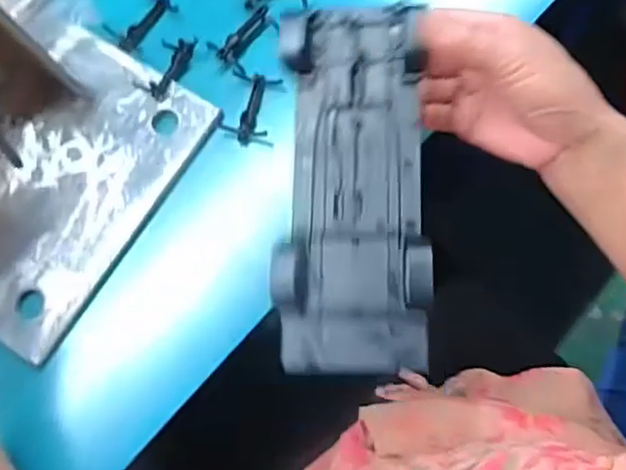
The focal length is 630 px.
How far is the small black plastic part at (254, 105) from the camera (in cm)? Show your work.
Edges: (280, 79), (240, 143)
Actual size ~ 5.2 cm
Size in the image = sqrt((280 - 240)**2 + (143 - 79)**2) = 75 px
Distance = focal length * actual size / size in the image = 630 * 5.2 / 75 = 43.7 cm
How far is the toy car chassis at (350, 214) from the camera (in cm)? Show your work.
Edges: (353, 9), (350, 375)
Actual size ~ 19.1 cm
Size in the image = sqrt((353 - 350)**2 + (375 - 9)**2) = 366 px
Distance = focal length * actual size / size in the image = 630 * 19.1 / 366 = 32.9 cm
